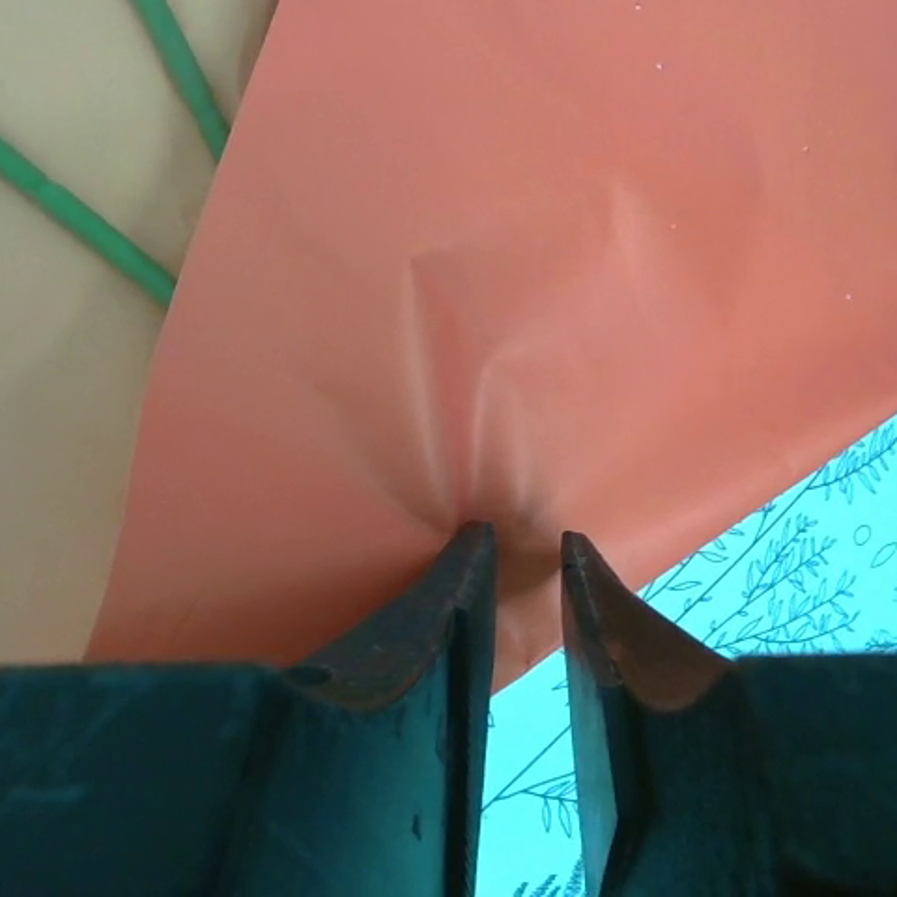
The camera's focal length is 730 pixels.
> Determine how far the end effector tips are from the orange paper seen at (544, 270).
2.3in.
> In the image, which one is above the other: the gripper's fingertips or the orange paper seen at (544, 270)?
The orange paper seen at (544, 270).
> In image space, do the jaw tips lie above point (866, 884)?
Yes.
